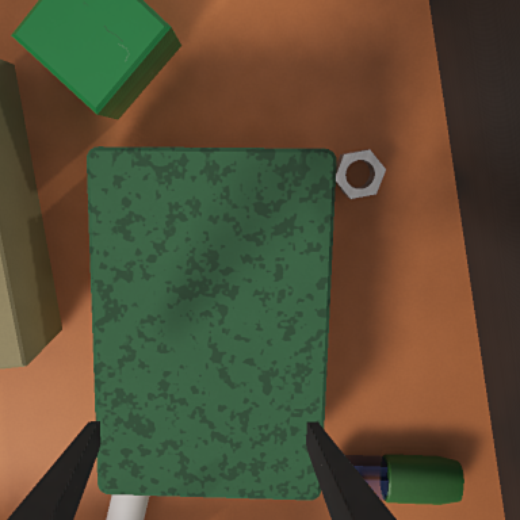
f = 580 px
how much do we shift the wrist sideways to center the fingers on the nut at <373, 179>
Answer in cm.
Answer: Best guess: 4.9 cm to the right.
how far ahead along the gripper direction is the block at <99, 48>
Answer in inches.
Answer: About 0.8 in, forward only.
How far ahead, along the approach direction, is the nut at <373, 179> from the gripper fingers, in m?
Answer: The nut at <373, 179>: 0.039 m.
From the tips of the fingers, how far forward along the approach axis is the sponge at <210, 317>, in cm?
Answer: I'd say 1.8 cm.
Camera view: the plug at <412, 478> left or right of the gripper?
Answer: That's right.
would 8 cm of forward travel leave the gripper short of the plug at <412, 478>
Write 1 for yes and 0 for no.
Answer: 0
